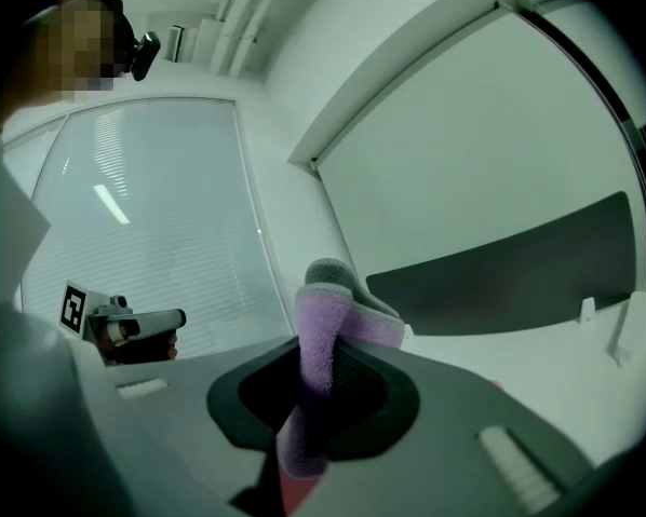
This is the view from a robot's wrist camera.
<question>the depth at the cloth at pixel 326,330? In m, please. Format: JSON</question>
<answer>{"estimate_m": 0.081}</answer>
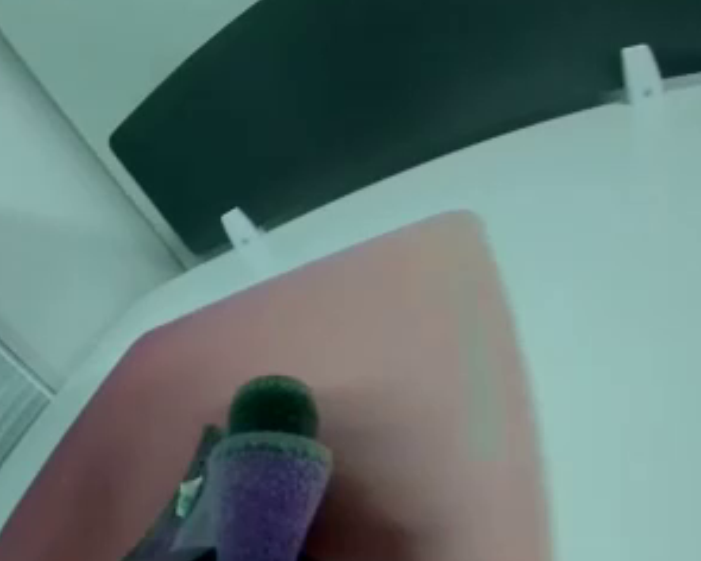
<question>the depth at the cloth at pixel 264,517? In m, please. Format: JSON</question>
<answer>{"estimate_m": 0.072}</answer>
